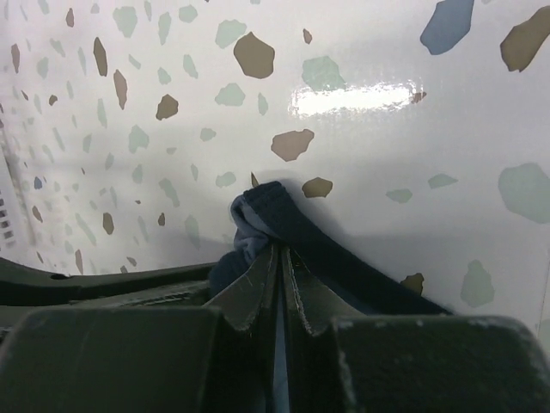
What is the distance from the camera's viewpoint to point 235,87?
0.474 ft

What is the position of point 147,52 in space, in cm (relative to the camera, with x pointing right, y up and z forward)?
(-6.8, 8.1, 16.9)

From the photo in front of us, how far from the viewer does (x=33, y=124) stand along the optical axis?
267mm

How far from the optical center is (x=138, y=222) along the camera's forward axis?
0.22m

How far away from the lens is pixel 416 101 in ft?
0.35

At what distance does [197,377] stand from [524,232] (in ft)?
0.35

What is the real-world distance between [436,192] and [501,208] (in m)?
0.02

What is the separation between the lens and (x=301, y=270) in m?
0.11

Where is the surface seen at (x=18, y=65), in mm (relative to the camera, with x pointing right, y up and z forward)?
(-199, 110, 252)

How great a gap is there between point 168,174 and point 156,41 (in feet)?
0.22

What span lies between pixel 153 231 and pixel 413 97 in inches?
6.67

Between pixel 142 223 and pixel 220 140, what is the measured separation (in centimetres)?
9.4

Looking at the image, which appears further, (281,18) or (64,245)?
(64,245)

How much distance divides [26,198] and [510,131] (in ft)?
1.27

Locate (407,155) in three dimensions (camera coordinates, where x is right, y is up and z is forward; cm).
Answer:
(4.2, 1.9, 11.3)

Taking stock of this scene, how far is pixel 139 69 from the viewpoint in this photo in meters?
0.18

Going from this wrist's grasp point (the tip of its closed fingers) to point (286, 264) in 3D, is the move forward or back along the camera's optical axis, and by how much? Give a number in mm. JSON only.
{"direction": "back", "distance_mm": 33}

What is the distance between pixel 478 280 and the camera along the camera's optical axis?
0.11 meters

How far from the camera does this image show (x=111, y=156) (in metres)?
0.21

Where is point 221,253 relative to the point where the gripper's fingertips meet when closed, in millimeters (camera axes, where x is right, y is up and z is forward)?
(-31, -4, 32)

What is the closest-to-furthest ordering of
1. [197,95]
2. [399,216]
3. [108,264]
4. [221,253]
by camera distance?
[399,216], [197,95], [221,253], [108,264]

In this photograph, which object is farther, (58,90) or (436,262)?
(58,90)

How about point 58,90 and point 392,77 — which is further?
point 58,90

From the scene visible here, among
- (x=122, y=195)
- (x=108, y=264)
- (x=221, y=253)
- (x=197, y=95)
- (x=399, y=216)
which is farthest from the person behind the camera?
(x=108, y=264)

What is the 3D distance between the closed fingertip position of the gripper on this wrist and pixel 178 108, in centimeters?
8.8

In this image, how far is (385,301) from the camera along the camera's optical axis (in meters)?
0.13

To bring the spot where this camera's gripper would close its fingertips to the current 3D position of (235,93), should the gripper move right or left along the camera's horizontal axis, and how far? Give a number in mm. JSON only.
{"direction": "left", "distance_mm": 18}
